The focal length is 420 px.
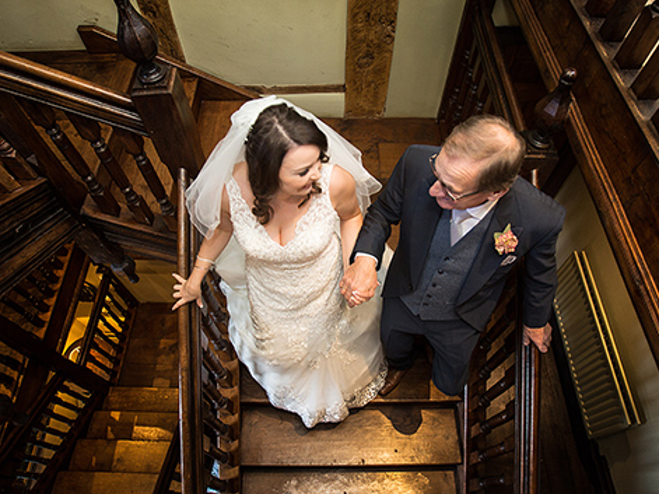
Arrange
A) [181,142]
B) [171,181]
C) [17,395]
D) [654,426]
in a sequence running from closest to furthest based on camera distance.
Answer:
1. [181,142]
2. [654,426]
3. [171,181]
4. [17,395]

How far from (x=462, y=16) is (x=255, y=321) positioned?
278cm

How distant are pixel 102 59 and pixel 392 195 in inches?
122

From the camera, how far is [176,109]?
1847 mm

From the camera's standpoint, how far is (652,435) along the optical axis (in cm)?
236

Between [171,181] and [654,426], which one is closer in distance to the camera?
[654,426]

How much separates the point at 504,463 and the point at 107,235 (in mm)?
3142

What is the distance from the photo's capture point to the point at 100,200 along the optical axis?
8.75 ft

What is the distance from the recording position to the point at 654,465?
233 cm

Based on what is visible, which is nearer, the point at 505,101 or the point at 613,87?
the point at 613,87

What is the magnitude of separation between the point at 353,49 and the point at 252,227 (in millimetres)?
2296

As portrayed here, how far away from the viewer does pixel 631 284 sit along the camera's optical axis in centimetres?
173

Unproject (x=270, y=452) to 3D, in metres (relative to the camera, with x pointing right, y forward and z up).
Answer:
(-0.36, 2.54, -1.27)

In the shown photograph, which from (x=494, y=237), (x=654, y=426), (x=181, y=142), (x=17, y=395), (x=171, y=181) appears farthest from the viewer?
(x=17, y=395)

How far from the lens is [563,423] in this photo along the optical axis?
320 cm

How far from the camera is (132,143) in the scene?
2.11 metres

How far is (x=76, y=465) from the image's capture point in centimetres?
432

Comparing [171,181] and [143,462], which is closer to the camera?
[171,181]

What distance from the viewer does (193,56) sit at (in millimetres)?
3622

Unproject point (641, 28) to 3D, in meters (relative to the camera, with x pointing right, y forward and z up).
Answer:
(1.27, 1.74, 0.89)

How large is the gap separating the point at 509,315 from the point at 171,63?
10.5ft

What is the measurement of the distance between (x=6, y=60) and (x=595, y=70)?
2.69 metres

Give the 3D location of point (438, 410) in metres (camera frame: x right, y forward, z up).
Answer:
(0.71, 2.68, -1.07)
